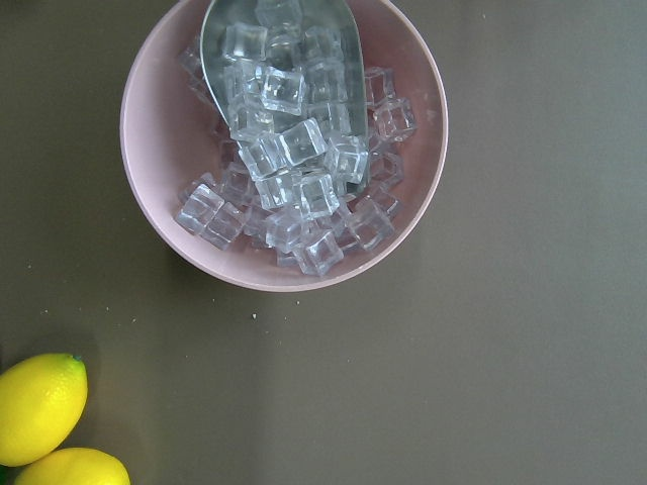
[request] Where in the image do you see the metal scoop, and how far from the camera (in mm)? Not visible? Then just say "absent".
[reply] (339, 41), 287 mm
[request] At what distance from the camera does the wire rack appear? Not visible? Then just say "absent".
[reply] absent
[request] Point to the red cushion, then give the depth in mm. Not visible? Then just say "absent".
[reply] absent
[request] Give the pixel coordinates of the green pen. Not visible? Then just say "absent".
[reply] absent
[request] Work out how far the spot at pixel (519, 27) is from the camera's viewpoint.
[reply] about 377 mm
